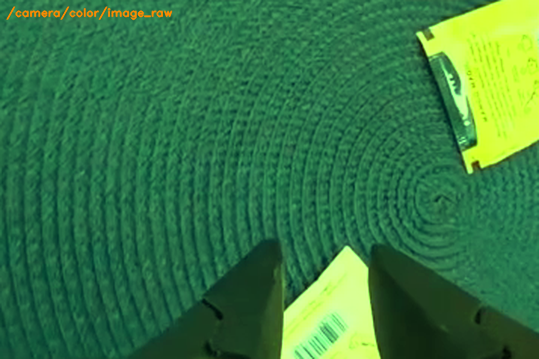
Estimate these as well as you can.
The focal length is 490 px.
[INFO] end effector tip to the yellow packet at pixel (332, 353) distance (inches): 3.6
